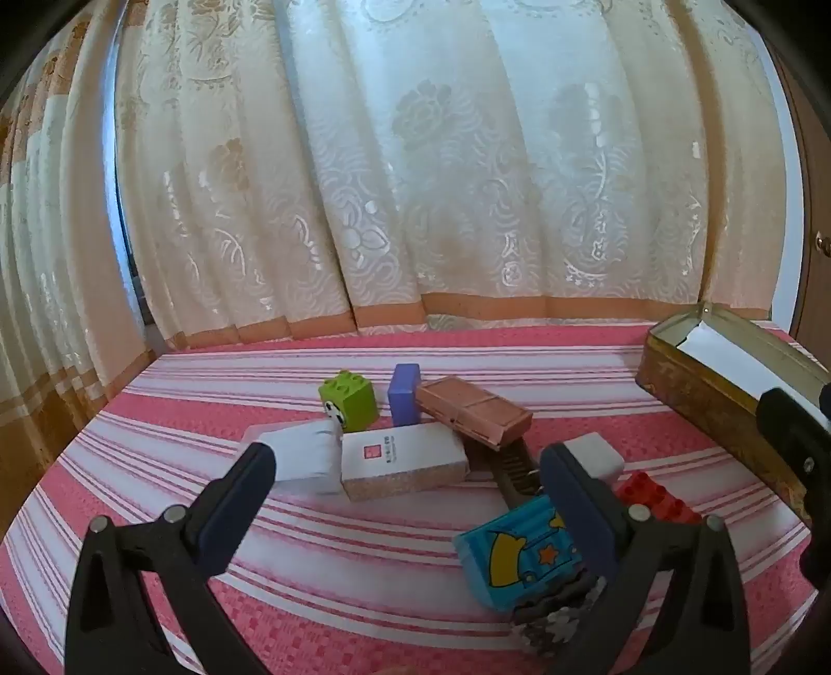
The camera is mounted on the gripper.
**If you stretched a string from the cream patterned curtain seen at (415, 155) straight to the purple block seen at (404, 392), how long would it be? Round it. Don't use digits.**
Twenty-seven centimetres.

**Give me the longest visible dimension of the pinkish-brown flat case seen at (476, 409). Round it. Don't use digits.**
Eight centimetres.

**I need to know which of the cream patterned curtain seen at (415, 155) and the purple block seen at (404, 392) is farther from the camera.**
The cream patterned curtain.

